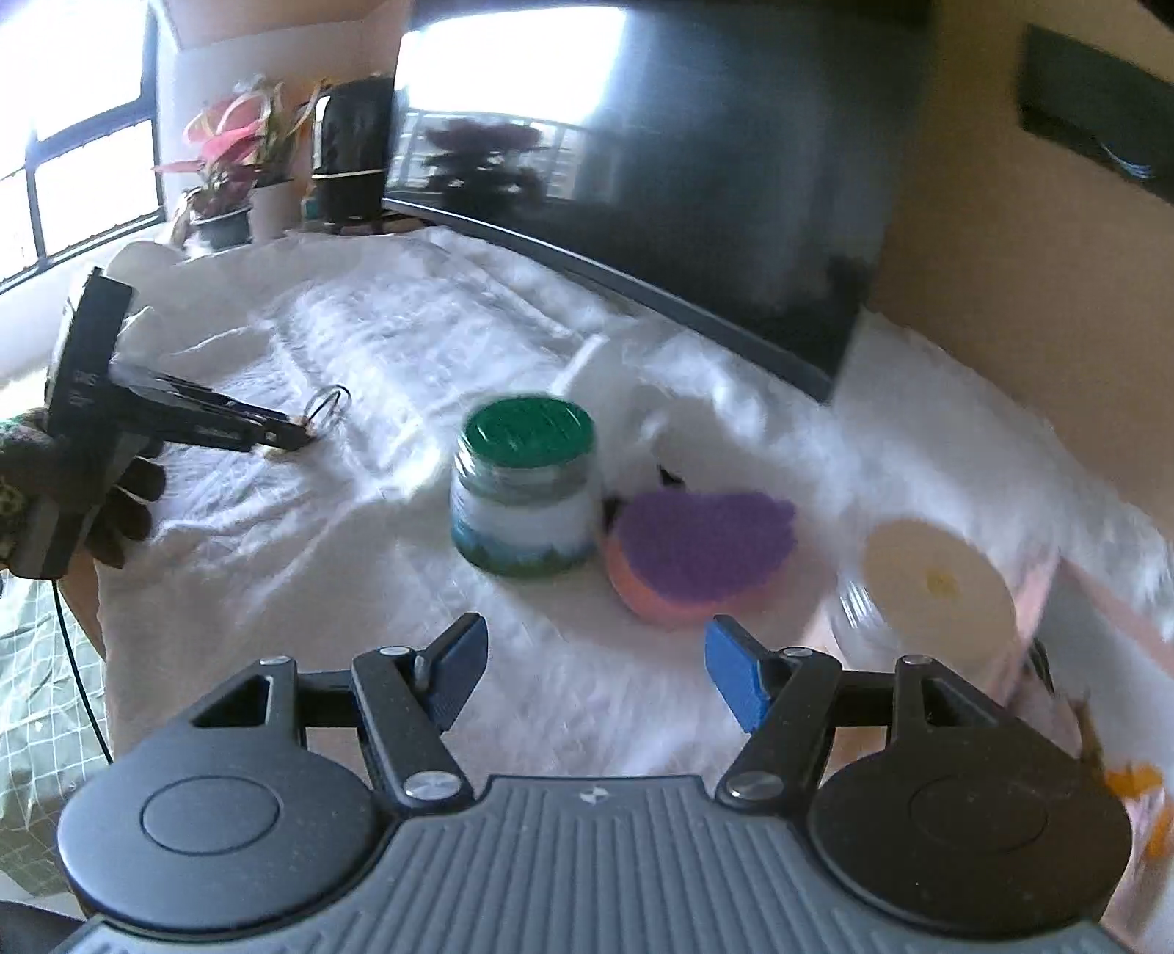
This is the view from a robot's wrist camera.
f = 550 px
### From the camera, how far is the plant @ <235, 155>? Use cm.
Approximately 58.6 centimetres.

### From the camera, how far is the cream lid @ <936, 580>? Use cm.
Approximately 18.0 centimetres.

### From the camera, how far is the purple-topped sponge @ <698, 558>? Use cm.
Approximately 27.8 centimetres.

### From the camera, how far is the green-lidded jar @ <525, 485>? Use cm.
Approximately 25.6 centimetres.

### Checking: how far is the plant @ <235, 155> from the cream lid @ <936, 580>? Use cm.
I get 98.0 centimetres.

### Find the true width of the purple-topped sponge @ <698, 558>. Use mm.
98 millimetres

